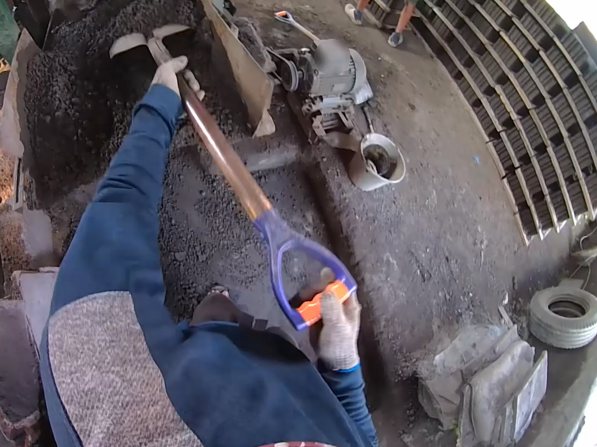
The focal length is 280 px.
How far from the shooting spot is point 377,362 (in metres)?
1.254

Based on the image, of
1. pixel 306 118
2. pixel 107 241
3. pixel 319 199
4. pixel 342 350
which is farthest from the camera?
pixel 319 199

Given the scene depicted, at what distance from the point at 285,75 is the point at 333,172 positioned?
518mm

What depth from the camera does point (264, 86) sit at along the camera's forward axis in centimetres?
48.2

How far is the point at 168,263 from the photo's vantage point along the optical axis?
1208mm

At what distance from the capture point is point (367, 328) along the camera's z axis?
1280 millimetres

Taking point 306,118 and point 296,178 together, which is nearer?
point 306,118

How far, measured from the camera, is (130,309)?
0.164 m

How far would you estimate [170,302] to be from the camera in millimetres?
1155

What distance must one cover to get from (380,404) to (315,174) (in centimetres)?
130.7

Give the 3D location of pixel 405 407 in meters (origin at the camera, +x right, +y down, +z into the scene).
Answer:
(0.596, 0.989, 1.171)

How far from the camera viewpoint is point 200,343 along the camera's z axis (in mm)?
223

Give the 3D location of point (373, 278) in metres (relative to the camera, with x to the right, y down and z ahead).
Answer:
(0.361, 0.262, 1.277)

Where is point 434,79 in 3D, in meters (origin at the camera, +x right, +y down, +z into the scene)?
(1.123, -1.105, 1.813)

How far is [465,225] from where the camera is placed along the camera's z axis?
1557 mm

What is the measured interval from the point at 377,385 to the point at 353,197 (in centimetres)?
100.0

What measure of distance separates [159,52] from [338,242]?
44.30 inches

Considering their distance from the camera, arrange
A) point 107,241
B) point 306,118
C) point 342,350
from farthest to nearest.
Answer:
point 306,118, point 342,350, point 107,241

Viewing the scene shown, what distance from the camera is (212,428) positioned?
0.433 feet

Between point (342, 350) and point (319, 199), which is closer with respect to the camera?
point (342, 350)

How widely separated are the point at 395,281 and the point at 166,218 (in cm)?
116.1

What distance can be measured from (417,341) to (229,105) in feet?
4.321

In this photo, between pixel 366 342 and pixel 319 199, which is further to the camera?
pixel 319 199
